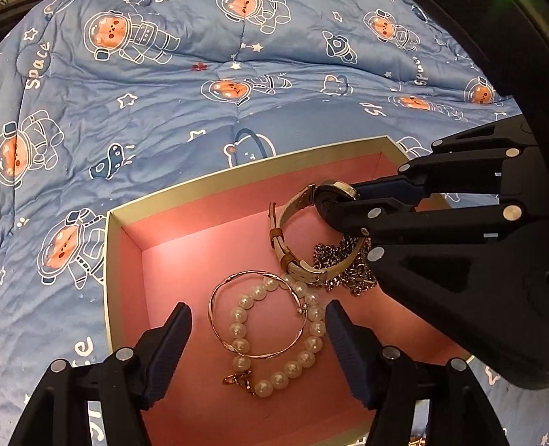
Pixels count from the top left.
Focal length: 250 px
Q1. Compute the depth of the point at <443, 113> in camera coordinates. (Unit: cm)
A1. 27.2 cm

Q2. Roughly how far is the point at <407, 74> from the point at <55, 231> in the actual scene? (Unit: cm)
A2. 53.9 cm

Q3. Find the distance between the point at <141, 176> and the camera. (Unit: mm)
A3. 205 mm

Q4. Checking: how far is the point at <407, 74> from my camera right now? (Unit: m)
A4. 0.328 m

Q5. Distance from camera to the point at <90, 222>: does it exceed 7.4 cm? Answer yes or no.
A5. Yes

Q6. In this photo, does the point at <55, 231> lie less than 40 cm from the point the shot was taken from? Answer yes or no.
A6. Yes

